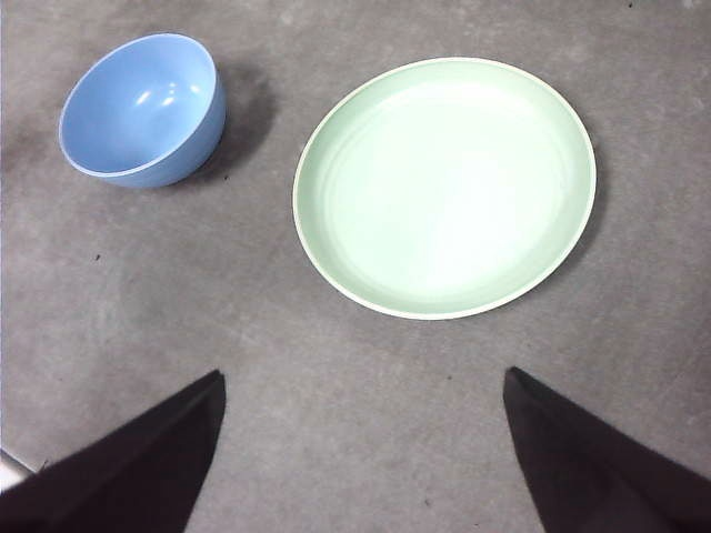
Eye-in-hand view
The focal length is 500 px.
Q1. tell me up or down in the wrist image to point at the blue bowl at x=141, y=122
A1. Up.

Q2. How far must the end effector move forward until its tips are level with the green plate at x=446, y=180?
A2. Around 25.0 cm.

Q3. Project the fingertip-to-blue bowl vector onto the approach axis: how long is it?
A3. Around 34.6 cm.

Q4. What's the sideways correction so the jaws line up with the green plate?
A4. 5.8 cm right.

